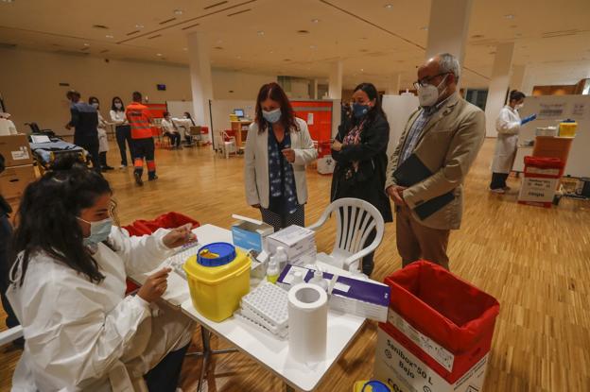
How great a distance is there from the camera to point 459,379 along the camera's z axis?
102cm

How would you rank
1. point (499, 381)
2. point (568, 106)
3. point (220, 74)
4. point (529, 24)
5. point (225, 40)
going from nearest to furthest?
point (499, 381), point (568, 106), point (529, 24), point (225, 40), point (220, 74)

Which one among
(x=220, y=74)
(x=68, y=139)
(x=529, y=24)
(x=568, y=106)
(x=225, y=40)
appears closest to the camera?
(x=568, y=106)

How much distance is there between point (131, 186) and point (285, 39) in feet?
19.8

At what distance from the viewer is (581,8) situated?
5348 millimetres

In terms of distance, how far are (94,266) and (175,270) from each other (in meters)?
0.35

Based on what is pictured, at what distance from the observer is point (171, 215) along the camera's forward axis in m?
2.01

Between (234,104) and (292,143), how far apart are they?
316 inches

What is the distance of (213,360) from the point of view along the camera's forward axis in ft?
5.62

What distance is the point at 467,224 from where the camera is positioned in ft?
11.9

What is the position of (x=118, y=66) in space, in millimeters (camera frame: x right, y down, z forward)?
(-7355, -5403, 12047)

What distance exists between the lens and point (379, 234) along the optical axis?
5.32ft

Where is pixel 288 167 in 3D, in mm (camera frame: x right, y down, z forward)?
(-44, -202, 2057)

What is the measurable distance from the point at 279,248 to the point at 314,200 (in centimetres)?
341

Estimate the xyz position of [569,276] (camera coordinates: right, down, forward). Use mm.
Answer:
(2411, 705, 2535)

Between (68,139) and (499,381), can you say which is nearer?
(499,381)

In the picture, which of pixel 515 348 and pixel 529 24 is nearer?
pixel 515 348

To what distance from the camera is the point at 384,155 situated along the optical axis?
2.05 m

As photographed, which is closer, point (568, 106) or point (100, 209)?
point (100, 209)

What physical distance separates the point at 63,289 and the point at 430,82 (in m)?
1.76

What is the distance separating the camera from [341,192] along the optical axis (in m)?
2.15

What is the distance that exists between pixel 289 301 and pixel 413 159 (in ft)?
3.91

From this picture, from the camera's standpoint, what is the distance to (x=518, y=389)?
1526mm
